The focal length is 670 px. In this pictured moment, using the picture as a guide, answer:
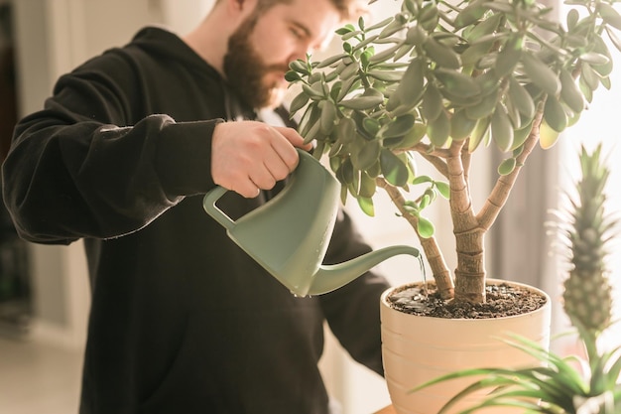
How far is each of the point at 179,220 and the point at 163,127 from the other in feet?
1.59

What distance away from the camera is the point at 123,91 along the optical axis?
1282 millimetres

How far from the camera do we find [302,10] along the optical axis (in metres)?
1.45

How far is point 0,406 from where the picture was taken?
3170 mm

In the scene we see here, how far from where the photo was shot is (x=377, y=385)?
88.0 inches

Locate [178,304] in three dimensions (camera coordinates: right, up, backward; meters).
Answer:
(-0.25, -0.19, -1.28)

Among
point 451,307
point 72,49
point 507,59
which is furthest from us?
point 72,49

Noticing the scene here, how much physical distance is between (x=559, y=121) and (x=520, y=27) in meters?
0.11

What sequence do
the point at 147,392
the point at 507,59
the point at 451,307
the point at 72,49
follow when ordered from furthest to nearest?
the point at 72,49
the point at 147,392
the point at 451,307
the point at 507,59

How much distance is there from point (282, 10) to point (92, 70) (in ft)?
1.45

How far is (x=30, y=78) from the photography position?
3.94 metres

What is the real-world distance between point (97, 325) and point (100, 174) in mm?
504

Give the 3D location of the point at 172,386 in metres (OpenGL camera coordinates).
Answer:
(-0.26, -0.34, -1.27)

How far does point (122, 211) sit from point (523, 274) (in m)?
1.68

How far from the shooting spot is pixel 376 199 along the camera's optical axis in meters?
2.13

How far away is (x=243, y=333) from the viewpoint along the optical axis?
131cm

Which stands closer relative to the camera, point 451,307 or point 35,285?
point 451,307

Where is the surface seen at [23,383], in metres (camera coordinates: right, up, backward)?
(-1.48, -0.91, -3.45)

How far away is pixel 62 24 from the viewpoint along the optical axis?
3607mm

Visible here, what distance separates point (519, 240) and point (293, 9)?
1.21m

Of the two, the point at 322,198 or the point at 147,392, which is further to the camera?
the point at 147,392

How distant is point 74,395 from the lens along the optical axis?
129 inches
